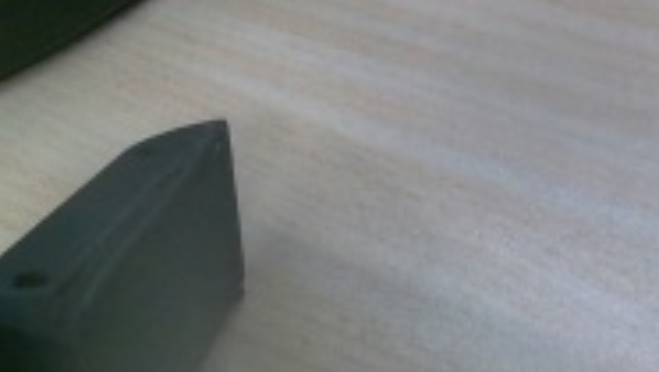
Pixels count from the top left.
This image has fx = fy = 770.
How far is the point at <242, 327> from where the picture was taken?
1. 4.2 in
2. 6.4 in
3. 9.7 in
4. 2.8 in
1. 4.2 in
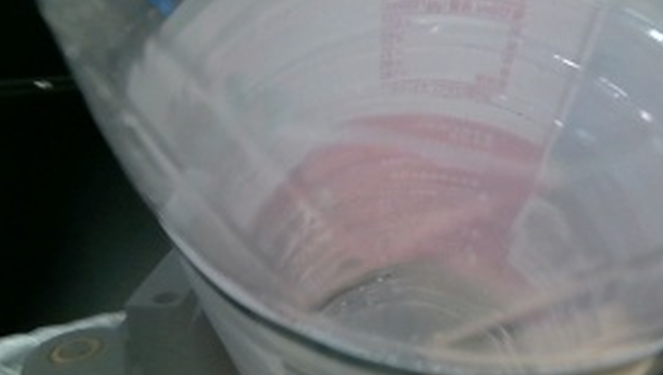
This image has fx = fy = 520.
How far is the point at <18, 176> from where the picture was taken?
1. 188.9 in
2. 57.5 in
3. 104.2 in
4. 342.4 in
2. 57.5 in
